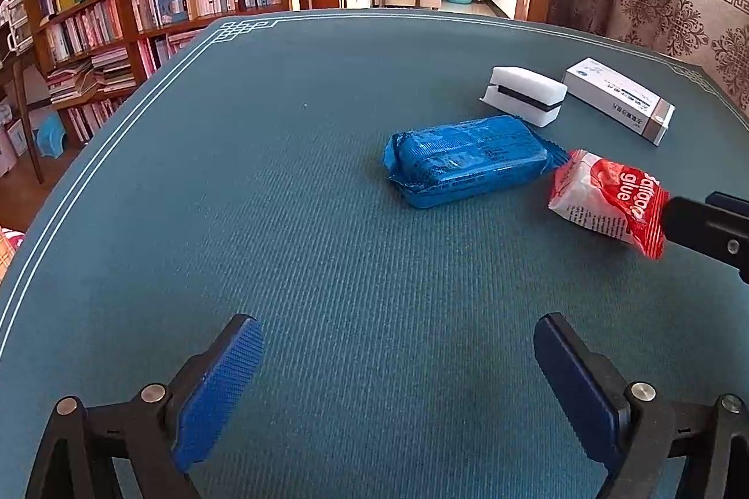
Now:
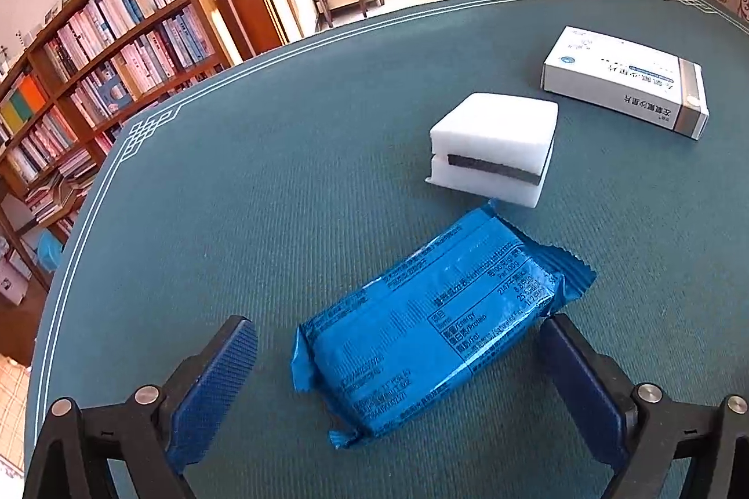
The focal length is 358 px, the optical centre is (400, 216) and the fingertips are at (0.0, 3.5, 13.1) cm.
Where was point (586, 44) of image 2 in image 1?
[597, 70]
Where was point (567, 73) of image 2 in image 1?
[579, 80]
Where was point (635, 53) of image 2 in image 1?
[629, 85]
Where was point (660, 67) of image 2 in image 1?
[643, 96]
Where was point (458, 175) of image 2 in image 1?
[501, 99]
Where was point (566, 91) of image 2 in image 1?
[575, 92]
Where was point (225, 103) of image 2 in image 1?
[319, 32]
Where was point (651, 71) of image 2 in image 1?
[636, 96]
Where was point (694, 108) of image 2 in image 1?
[658, 122]
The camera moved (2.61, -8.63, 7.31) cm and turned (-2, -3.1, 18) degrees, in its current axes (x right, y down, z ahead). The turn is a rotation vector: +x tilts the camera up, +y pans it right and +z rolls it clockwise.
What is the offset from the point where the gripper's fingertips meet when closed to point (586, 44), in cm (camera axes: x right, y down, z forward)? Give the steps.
Same point in image 1: (597, 70)
Lens distortion: too large to triangulate
Estimated depth: about 18.5 cm
Right of the camera: about 11.7 cm
Down from the camera: about -10.9 cm
From the fingertips = (right, down, depth) - fingertips = (11.7, -10.9, 18.5) - (0.0, 3.5, 13.1) = (11.7, -14.4, 5.4) cm
If I closed now, would that point be between the fingertips? no
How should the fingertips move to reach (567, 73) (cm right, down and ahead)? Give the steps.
Same point in image 1: (579, 80)
Lens distortion: too large to triangulate
Estimated depth: about 17.4 cm
Right of the camera: about 9.4 cm
Down from the camera: about -8.0 cm
From the fingertips = (right, down, depth) - fingertips = (9.4, -8.0, 17.4) - (0.0, 3.5, 13.1) = (9.4, -11.5, 4.3) cm
If I closed now, would that point be between the fingertips? no
